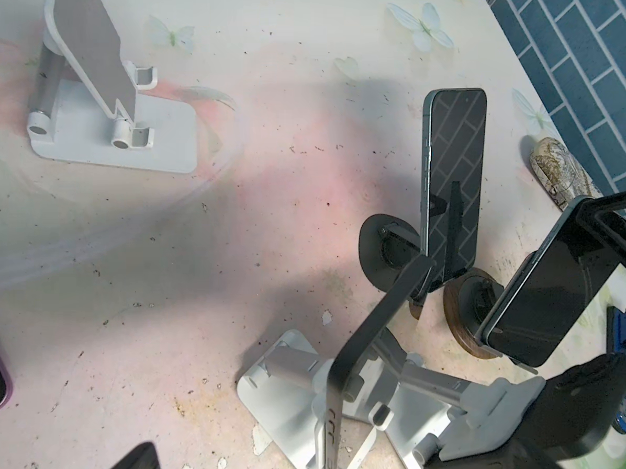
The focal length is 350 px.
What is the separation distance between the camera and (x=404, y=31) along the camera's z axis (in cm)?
51.5

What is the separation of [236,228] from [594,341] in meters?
0.477

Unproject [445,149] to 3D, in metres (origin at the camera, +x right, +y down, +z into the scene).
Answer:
(0.101, -0.060, 0.267)

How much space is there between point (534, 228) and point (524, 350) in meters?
0.217

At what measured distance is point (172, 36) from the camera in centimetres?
35.5

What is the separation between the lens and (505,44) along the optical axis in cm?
62.3

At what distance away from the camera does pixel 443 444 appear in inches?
9.78

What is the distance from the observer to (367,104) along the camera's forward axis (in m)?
0.430

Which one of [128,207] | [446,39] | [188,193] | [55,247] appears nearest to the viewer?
[55,247]

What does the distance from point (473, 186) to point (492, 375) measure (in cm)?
19.6

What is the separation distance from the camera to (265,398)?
25.9 cm

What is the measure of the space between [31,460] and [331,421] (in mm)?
189

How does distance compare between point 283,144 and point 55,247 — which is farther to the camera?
point 283,144

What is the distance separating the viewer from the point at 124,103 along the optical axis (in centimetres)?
25.7

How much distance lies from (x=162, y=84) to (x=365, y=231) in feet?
0.747

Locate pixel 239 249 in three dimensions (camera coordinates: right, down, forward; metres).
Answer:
(-0.062, 0.013, 0.302)

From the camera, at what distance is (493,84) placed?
0.562 meters

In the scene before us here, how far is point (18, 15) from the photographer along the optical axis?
11.97 inches

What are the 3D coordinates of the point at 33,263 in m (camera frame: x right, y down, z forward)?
(-0.185, 0.018, 0.244)

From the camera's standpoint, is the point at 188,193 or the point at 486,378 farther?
the point at 486,378

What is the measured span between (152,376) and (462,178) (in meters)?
0.273

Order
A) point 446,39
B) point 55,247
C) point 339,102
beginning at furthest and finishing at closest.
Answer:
1. point 446,39
2. point 339,102
3. point 55,247

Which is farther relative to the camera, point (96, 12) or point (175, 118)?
point (175, 118)
